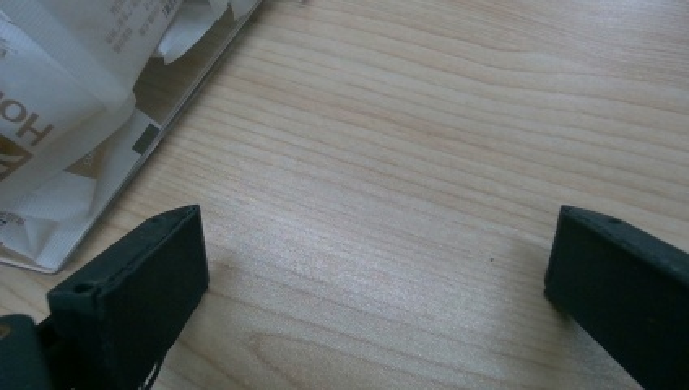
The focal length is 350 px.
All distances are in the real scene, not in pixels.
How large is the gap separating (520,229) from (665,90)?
0.266 ft

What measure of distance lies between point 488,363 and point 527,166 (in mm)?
60

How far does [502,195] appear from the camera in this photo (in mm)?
107

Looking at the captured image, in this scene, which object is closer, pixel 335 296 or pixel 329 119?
pixel 335 296

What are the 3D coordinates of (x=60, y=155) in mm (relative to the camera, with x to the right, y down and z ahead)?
(-72, -10, 89)

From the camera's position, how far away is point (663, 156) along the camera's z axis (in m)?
0.11

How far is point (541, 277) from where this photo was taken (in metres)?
0.10

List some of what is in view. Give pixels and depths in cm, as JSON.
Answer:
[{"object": "table", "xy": [423, 147], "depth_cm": 11.5}]

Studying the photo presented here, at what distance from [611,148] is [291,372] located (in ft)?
0.39

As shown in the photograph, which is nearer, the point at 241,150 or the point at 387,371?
the point at 387,371

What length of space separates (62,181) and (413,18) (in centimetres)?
13.3

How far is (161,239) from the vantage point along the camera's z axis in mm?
65

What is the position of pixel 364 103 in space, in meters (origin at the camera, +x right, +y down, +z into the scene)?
(0.007, -0.032, 0.124)

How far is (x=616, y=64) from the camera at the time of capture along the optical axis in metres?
0.13

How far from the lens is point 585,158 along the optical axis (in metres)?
0.11

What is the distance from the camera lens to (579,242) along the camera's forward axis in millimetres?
72

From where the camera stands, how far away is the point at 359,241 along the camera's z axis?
4.00 inches

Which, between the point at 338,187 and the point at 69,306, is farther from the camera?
the point at 338,187
